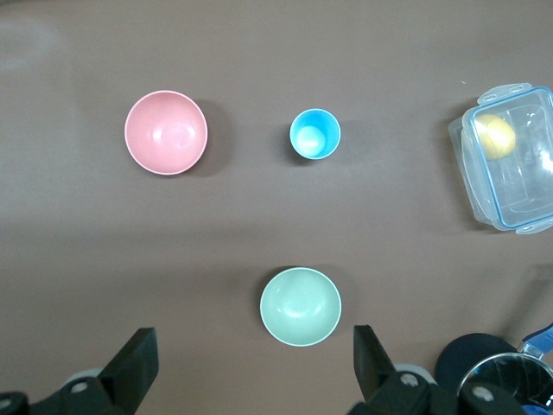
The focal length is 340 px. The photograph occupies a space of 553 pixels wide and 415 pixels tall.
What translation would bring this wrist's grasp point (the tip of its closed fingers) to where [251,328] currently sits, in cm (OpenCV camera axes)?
(-4.0, 15.9, 44.8)

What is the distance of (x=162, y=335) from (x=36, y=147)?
409 mm

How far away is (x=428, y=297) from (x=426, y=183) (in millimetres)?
206

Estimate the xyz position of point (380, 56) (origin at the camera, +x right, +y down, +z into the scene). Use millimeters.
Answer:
(176, -263, 573)

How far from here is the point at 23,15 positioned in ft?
1.892

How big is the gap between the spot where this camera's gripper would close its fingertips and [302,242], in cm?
43.9

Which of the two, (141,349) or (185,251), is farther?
(185,251)

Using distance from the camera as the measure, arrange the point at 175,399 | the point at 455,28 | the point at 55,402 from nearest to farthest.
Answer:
1. the point at 55,402
2. the point at 455,28
3. the point at 175,399

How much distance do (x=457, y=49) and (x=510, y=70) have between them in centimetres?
9.8

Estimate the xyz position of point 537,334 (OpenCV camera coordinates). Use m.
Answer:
(0.418, 0.202, 0.535)

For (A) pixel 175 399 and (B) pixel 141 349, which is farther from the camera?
(A) pixel 175 399

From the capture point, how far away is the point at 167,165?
1.863 ft

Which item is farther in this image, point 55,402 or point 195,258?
point 195,258

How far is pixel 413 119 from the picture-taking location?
580 mm

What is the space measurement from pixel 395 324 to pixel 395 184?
0.255m

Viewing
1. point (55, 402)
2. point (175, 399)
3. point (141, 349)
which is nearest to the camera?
point (55, 402)

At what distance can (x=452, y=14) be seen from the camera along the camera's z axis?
567 millimetres

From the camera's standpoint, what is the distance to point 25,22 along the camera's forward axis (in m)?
0.577

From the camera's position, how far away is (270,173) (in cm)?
59.0

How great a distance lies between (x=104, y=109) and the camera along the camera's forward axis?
58.6 centimetres

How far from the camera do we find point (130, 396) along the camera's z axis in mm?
122

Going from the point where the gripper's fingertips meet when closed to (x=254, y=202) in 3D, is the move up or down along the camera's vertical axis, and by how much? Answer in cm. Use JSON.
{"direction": "up", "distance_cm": 7.1}

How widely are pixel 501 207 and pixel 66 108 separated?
76.5 cm

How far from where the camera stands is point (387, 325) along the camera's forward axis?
0.608 meters

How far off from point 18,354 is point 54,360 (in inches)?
2.70

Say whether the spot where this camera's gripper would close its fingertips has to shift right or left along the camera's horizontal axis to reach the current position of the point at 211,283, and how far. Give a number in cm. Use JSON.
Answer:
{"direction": "left", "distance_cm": 11.1}

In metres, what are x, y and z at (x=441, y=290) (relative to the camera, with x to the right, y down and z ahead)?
(0.295, 0.147, 0.601)
